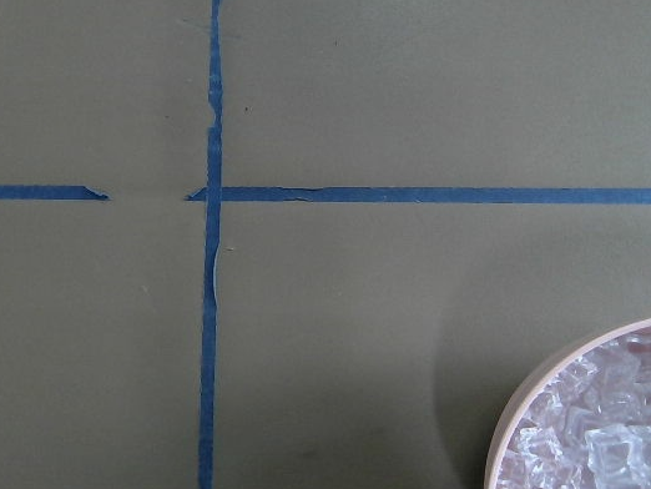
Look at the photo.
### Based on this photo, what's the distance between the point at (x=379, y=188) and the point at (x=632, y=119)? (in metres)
0.166

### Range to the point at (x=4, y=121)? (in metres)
0.397

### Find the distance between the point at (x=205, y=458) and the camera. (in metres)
0.386

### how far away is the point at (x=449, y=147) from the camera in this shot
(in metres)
0.379

